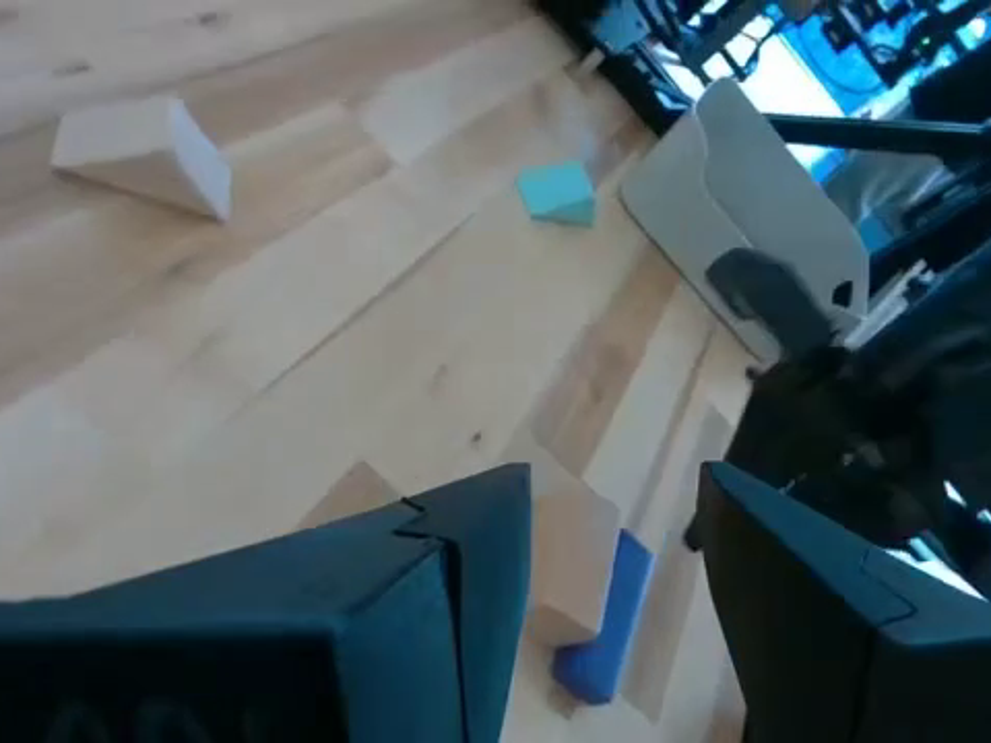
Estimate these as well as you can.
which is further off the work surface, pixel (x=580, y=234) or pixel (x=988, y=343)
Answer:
Pixel (x=988, y=343)
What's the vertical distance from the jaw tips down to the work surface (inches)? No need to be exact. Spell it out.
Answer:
Six inches
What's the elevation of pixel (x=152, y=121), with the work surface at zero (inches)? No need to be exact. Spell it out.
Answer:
One inch
